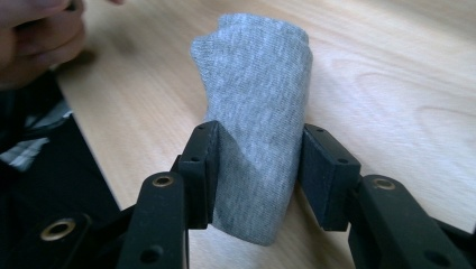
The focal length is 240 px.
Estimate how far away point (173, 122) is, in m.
0.147
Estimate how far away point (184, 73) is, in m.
0.159
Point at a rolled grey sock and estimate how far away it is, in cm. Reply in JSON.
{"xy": [255, 112], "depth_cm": 8.3}
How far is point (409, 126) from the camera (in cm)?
10.4
